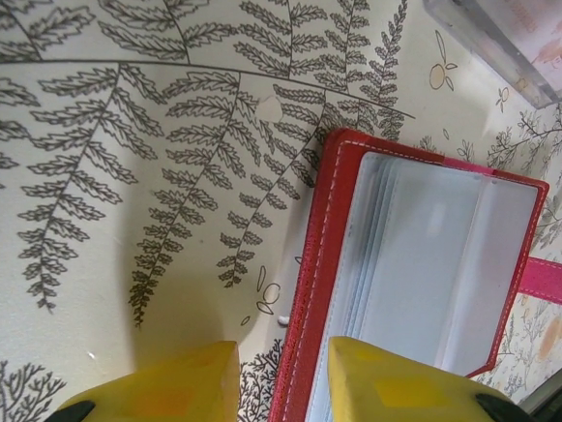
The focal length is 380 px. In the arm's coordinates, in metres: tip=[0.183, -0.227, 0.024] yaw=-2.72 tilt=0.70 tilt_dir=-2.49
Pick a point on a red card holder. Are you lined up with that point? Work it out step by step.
Red card holder: at (345, 145)
Going straight down, the gripper lands at: (257, 336)
Gap right in the image ≈ 0.023 m
Gap up in the image ≈ 0.050 m
Image right, in the arm's axes = (cos(yaw), sin(yaw)) = (cos(-2.72), sin(-2.72)) = (-0.912, -0.409)
Image up, in the arm's axes = (-sin(yaw), cos(yaw)) = (0.409, -0.912)
Move = gap right · image right + gap up · image up = 0.023 · (-0.912, -0.409) + 0.050 · (0.409, -0.912) = (-0.001, -0.055) m
New position = tip + move = (0.183, -0.227) + (-0.001, -0.055) = (0.182, -0.282) m
Distance to move = √((-0.001)² + (-0.055)²) = 0.055 m
Lined up (within 0.02 m)? 0.055 ≥ 0.02, so no
